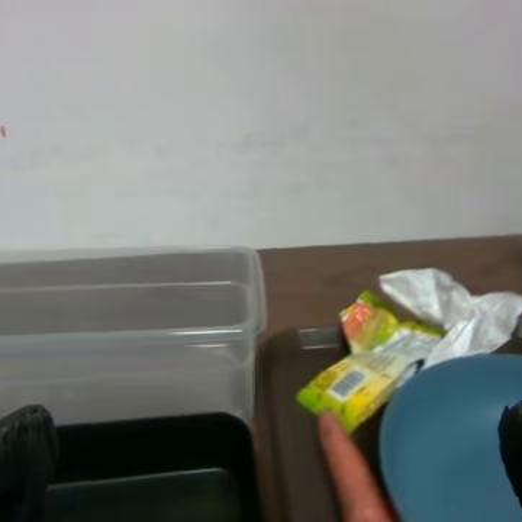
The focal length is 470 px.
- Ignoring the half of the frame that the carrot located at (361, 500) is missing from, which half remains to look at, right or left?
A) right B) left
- A)
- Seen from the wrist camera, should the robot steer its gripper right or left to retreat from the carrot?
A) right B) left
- B)
